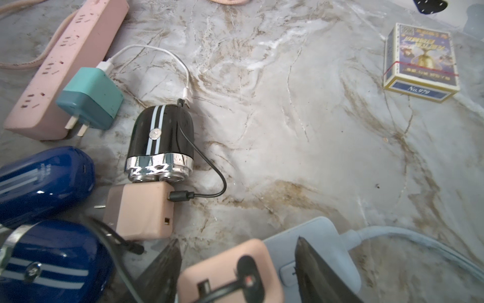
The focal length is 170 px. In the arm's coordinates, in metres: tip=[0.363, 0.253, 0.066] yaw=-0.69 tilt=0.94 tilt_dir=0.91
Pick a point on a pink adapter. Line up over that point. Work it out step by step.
Pink adapter: at (230, 273)
Spot straight below the gripper: (239, 247)
Error right in the image ≈ -0.003 m
Error up in the image ≈ -0.009 m
Image right, in the arm's axes = (cos(yaw), sin(yaw)) = (cos(-0.69), sin(-0.69)) = (0.771, -0.637)
Image up, in the arm's axes = (-sin(yaw), cos(yaw)) = (0.637, 0.771)
Move = error right × image right + error up × image up = -0.003 × (0.771, -0.637) + (-0.009) × (0.637, 0.771) = (-0.008, -0.005) m
Goal = tip + move = (0.363, 0.253) + (-0.008, -0.005) = (0.355, 0.248) m
Length of the move = √((-0.008)² + (-0.005)²) = 0.009 m
Already lined up (within 0.02 m)? 0.009 < 0.02, so yes
